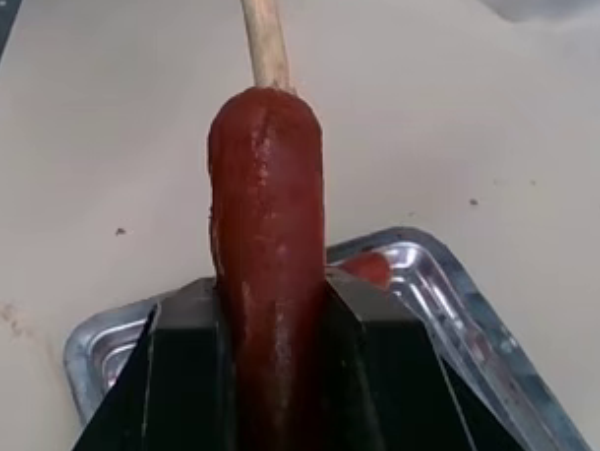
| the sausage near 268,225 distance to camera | 8.8 cm |
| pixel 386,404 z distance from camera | 6.7 cm |
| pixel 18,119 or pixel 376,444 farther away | Pixel 18,119 |
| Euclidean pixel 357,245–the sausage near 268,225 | 16.8 cm |
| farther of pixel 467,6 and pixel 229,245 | Pixel 467,6 |
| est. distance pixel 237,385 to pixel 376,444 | 2.3 cm |
